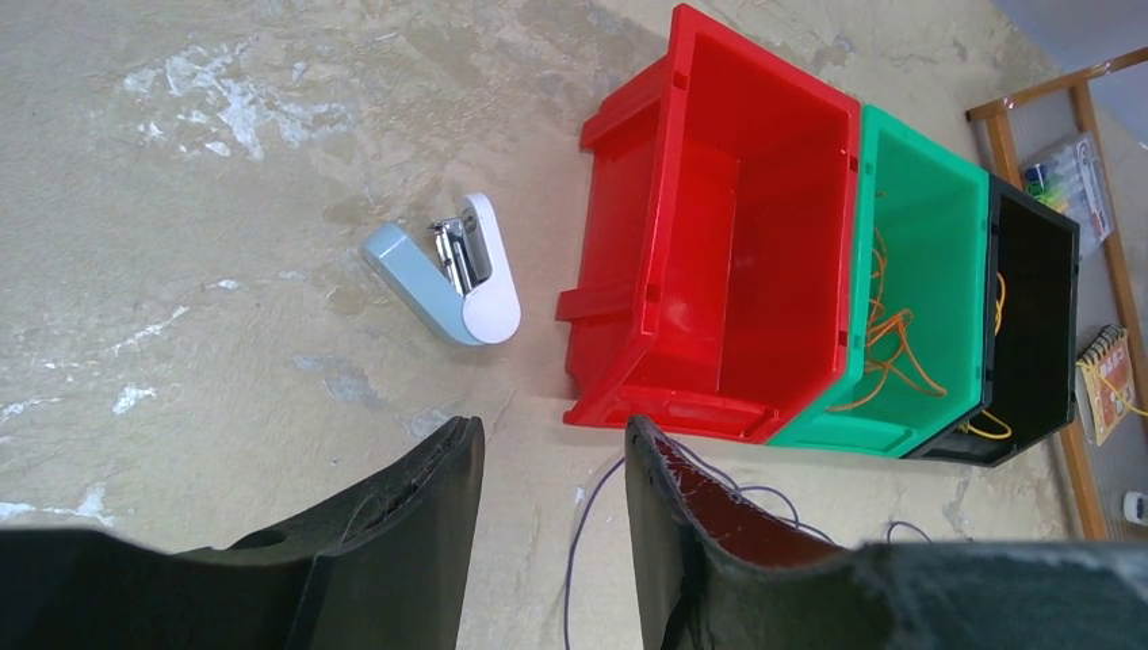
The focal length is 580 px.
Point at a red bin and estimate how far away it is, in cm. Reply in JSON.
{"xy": [703, 310], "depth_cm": 33.8}
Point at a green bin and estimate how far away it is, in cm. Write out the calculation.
Position in the image: (922, 188)
Edge pixels: (865, 453), (950, 152)
Span in pixels = sqrt((950 - 865)**2 + (453 - 152)**2) = 313 px
Real span ~ 18.3 cm
Depth = focal length * real span / span in pixels = 580 * 18.3 / 313 = 33.9 cm
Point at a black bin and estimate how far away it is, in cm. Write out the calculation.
Position in the image: (1039, 243)
Edge pixels: (981, 465), (1056, 213)
Span in pixels = sqrt((1056 - 981)**2 + (465 - 213)**2) = 263 px
Real span ~ 18.3 cm
Depth = focal length * real span / span in pixels = 580 * 18.3 / 263 = 40.4 cm
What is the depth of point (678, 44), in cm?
23.7
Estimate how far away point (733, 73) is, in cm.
26.7
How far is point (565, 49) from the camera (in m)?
0.30
